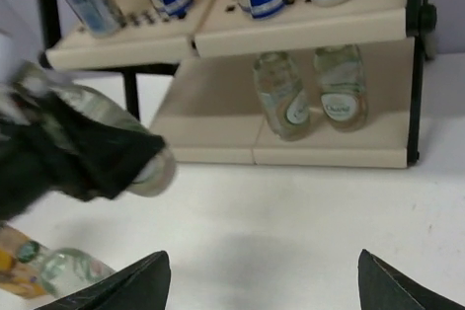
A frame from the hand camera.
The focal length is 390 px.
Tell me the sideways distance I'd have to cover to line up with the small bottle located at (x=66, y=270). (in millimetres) Left: 241 millimetres
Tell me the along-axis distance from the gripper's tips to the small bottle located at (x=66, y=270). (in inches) 6.2 inches
